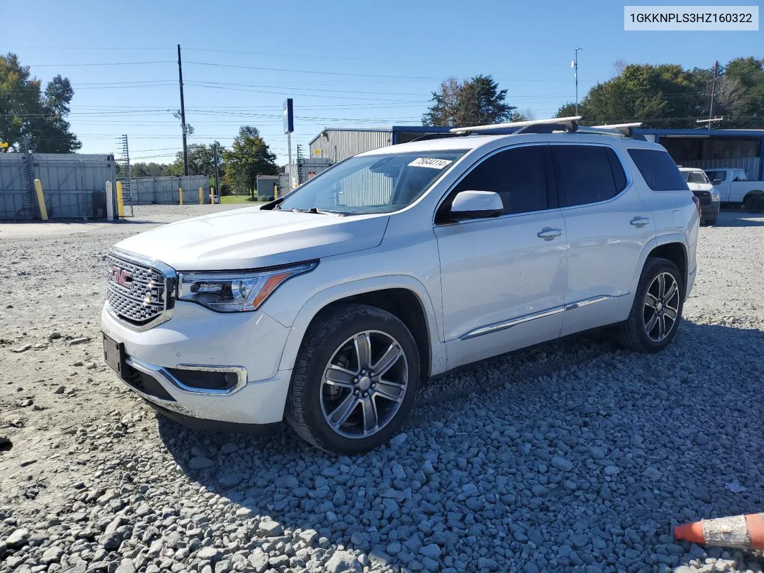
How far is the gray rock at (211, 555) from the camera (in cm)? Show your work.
Edge pixels: (197, 551), (222, 557)
Actual span ≈ 11.0 cm
Apparent span = √((222 − 197)² + (557 − 551)²) = 26 px
Focal length ≈ 620 px
Distance = focal length × actual span ÷ apparent span = 620 × 11.0 ÷ 26 = 262.3 cm
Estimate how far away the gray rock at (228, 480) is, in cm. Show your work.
Edge pixels: (217, 480), (241, 480)
Actual span ≈ 13.0 cm
Apparent span = 241 − 217 = 24 px
Distance = focal length × actual span ÷ apparent span = 620 × 13.0 ÷ 24 = 335.8 cm
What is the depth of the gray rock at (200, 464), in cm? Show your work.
Edge pixels: (188, 464), (212, 461)
Actual span ≈ 14.1 cm
Apparent span = √((212 − 188)² + (464 − 461)²) = 24 px
Distance = focal length × actual span ÷ apparent span = 620 × 14.1 ÷ 24 = 364.2 cm
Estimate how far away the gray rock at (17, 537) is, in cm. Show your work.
Edge pixels: (8, 546), (27, 529)
Actual span ≈ 11.9 cm
Apparent span = √((27 − 8)² + (546 − 529)²) = 25 px
Distance = focal length × actual span ÷ apparent span = 620 × 11.9 ÷ 25 = 295.1 cm
